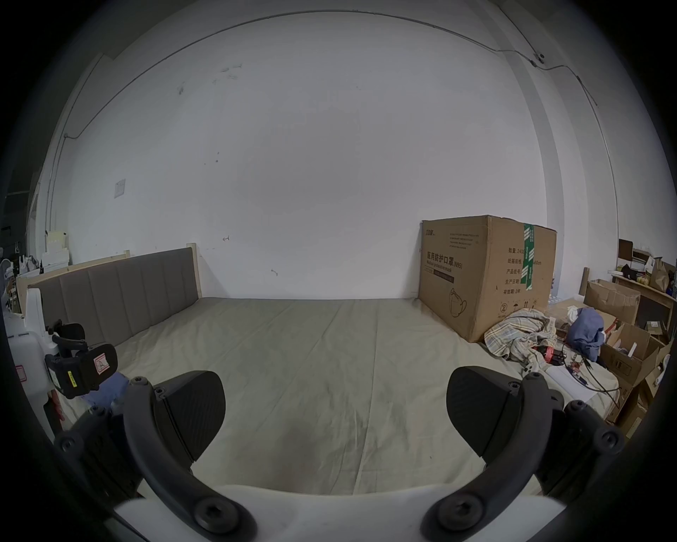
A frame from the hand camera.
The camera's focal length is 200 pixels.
Operator: what is distance of the spot at (194, 143) to the camera
I need it in meters.
Robot: 1.002
Operator: Not the pixel distance, the real one: how far is the spot at (224, 301) from the spot at (394, 144) (meters)?
Robot: 1.436
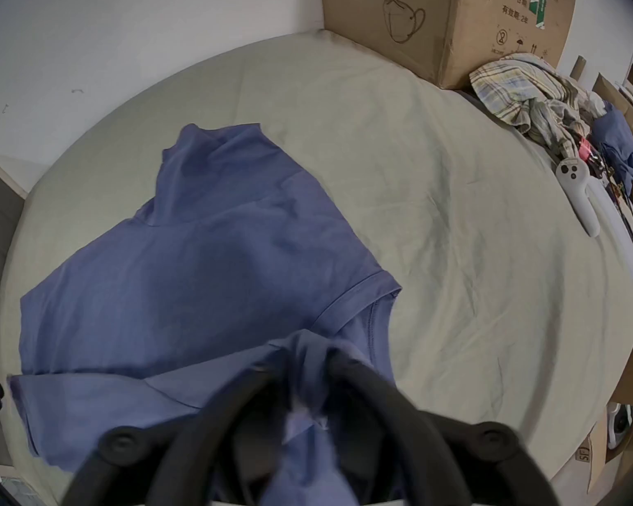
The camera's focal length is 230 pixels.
Operator: what is distance of the spot at (397, 220) to the camera
I need it in meters.
Robot: 0.213
Operator: Not the pixel distance, the real one: how far is the spot at (430, 261) from the spot at (221, 291) (meters)?
Robot: 0.187
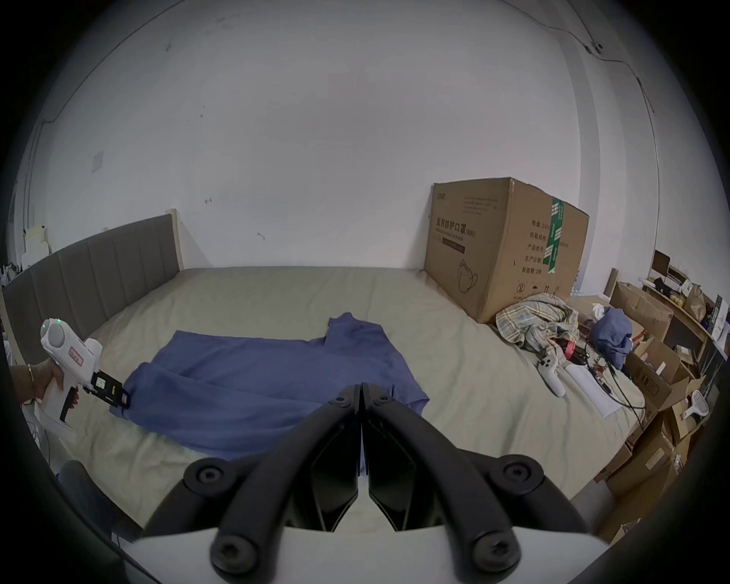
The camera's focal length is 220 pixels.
Operator: what is distance of the spot at (512, 303) to the camera
I need it in meters.
Robot: 0.649
Operator: Not the pixel distance, the real one: how far is the spot at (512, 303) from the spot at (461, 265) (meters)?
Robot: 0.254
